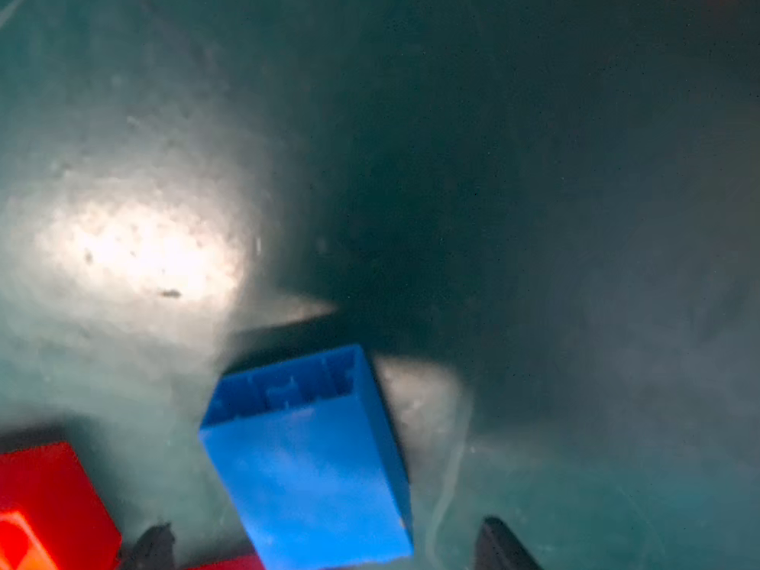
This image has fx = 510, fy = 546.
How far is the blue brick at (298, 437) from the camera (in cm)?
9.8
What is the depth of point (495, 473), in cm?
11.4
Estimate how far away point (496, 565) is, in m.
0.08
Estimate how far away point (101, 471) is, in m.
0.12
